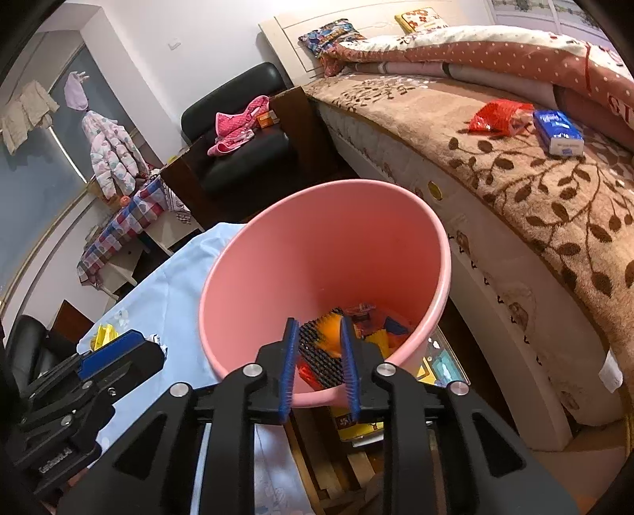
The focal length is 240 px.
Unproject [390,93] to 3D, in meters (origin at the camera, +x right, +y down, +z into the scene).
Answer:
(0.188, -0.438, 0.509)

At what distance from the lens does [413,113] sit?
0.37 meters

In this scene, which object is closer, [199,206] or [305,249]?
[305,249]

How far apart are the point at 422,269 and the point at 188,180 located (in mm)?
1347

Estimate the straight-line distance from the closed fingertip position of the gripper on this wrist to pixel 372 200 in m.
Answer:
0.16

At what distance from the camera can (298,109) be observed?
3.464 feet

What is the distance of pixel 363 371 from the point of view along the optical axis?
80 millimetres

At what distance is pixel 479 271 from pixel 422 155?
0.21m

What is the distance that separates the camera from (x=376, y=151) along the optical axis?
23.82 inches

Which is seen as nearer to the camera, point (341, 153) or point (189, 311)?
point (189, 311)

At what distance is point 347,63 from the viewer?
1.05 meters

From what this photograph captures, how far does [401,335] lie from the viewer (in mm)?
321

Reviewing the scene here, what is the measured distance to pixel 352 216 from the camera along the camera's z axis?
0.27 m

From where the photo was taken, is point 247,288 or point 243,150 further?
point 243,150

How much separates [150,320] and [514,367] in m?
0.60

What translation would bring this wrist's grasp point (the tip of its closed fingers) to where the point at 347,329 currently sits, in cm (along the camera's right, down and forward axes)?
(1.2, -0.5, -2.0)

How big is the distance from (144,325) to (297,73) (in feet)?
5.78

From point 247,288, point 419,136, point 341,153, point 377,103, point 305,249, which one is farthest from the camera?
point 341,153

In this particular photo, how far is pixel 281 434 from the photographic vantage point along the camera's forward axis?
17.8cm

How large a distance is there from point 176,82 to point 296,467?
219.6cm

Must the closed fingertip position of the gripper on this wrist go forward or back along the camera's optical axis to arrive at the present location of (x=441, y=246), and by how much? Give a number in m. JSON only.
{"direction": "forward", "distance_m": 0.023}

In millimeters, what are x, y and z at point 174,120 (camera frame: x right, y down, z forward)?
(-1149, -1122, 1455)

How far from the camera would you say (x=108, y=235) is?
1262 millimetres

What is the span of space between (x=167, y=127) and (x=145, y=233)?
38.10 inches

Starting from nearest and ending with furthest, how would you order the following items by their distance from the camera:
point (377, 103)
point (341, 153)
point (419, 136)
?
point (419, 136) < point (377, 103) < point (341, 153)

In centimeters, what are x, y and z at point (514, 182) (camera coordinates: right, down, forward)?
(21.2, -8.5, 18.9)

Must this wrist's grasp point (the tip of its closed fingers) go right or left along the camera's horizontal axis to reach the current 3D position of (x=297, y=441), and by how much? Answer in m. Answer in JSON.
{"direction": "left", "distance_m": 0.021}
